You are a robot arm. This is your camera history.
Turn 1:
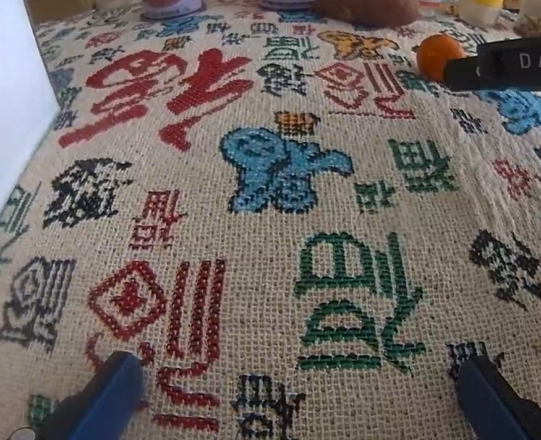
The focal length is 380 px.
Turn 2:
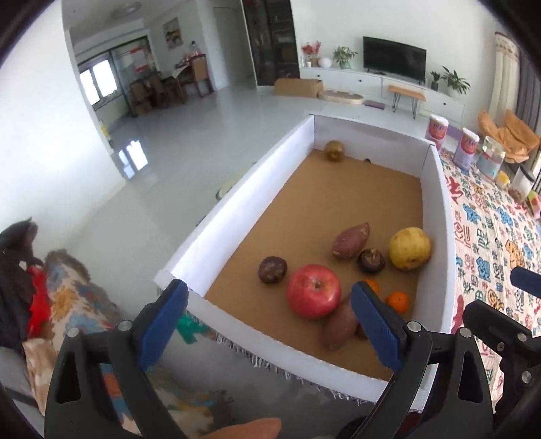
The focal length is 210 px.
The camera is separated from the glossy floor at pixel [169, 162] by 173.6 cm.
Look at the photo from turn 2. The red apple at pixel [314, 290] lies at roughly 21.7 cm from the camera.
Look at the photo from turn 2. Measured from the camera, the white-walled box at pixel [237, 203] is 28.8 cm away.
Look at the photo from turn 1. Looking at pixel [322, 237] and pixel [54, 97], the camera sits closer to pixel [322, 237].
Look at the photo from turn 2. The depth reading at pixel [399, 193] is 36.8 cm.
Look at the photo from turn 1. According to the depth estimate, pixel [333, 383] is 10.5 cm from the camera.
